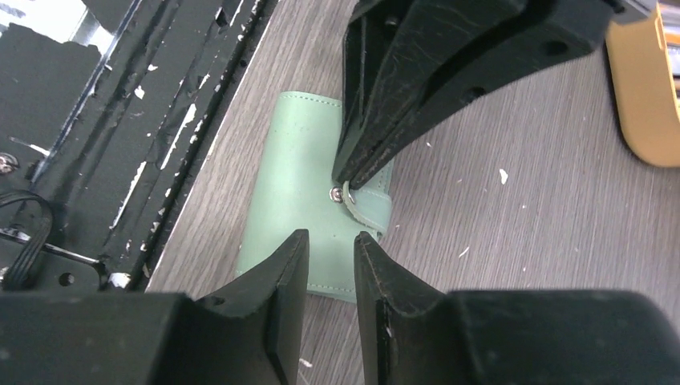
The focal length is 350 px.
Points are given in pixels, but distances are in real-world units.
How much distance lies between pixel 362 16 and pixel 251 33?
93mm

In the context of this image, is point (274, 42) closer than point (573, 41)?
No

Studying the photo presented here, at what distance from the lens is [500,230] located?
0.800ft

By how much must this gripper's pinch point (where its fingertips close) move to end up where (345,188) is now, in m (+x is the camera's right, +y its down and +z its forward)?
(0.008, -0.023, 0.032)

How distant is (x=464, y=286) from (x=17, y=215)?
25.5cm

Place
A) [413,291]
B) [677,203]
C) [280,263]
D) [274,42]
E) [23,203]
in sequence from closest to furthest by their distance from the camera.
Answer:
[413,291] < [280,263] < [23,203] < [274,42] < [677,203]

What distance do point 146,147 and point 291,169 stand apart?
81 mm

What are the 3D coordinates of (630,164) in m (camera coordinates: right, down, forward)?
(0.245, -0.027, 0.285)

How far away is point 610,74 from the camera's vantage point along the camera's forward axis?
0.292 meters

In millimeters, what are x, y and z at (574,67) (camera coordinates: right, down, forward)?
(197, -106, 282)

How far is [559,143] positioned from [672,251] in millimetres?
137

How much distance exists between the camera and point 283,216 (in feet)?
0.611

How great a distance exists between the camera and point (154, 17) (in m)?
0.199

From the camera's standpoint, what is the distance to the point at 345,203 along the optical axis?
7.54 inches

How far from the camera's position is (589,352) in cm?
3.1

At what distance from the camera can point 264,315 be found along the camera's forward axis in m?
0.060

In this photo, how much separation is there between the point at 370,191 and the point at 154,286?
0.127 metres

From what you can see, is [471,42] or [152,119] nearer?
[471,42]

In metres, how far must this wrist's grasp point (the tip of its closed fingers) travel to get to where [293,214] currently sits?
0.044

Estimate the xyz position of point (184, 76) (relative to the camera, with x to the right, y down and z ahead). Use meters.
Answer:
(-0.087, -0.070, 0.200)

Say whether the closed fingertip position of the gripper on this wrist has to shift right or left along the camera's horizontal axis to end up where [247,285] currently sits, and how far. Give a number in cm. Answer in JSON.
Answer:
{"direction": "left", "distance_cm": 1.9}

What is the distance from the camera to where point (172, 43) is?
7.86 inches

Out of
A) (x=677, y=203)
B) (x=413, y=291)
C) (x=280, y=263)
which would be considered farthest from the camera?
(x=677, y=203)

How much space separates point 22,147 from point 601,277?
0.380m

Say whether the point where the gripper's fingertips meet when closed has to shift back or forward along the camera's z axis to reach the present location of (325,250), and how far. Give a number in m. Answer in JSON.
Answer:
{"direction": "forward", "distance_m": 0.041}

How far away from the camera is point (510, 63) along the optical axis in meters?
0.111

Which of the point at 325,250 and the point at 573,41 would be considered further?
the point at 325,250
